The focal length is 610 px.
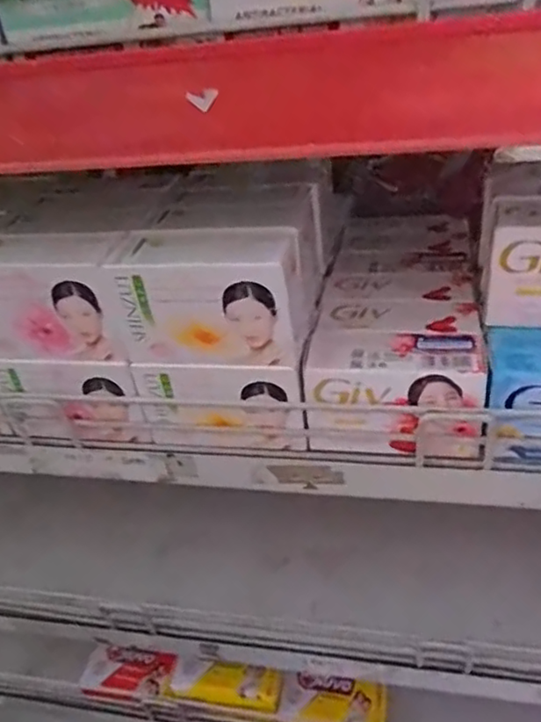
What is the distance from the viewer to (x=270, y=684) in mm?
529

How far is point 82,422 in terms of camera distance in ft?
1.20

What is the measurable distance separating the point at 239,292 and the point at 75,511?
0.52 m

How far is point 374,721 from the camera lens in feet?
1.71

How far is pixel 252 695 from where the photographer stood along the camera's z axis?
1.736 feet

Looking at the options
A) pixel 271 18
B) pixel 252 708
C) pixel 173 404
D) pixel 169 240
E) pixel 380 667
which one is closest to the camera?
pixel 271 18

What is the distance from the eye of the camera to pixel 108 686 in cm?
57.0

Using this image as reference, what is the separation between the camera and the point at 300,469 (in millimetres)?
352

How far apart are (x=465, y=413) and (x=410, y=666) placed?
0.777 feet

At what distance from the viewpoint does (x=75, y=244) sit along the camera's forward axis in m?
0.32

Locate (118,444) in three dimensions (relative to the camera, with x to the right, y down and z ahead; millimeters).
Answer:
(-93, 51, 370)

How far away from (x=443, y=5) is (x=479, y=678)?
1.391ft

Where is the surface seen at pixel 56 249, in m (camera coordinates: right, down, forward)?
(-0.112, -0.058, 0.317)

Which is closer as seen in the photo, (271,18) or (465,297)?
(271,18)

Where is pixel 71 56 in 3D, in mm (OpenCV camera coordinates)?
(-81, -124, 247)

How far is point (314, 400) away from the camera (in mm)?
327

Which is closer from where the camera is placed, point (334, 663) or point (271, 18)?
point (271, 18)

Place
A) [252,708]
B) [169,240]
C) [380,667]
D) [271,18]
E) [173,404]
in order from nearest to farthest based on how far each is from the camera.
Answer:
[271,18], [169,240], [173,404], [380,667], [252,708]

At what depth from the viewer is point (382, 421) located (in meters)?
0.33

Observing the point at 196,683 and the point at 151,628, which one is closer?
the point at 151,628

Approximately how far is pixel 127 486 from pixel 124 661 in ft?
0.65

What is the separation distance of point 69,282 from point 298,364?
0.12m

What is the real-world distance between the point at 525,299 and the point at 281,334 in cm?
12.7
